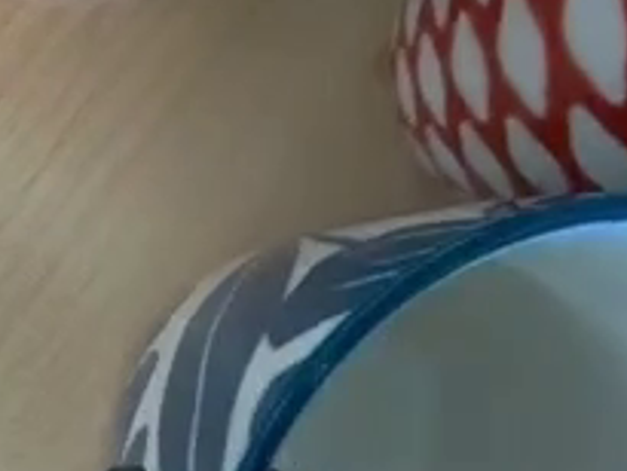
Which one is closer to the lens, point x=616, y=423 or point x=292, y=126, in this image?
Point x=616, y=423
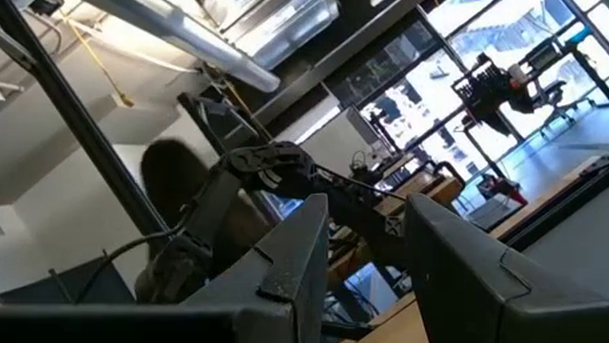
Which one is closer to the lens, point x=284, y=36 or point x=440, y=280, in this image?
Point x=440, y=280
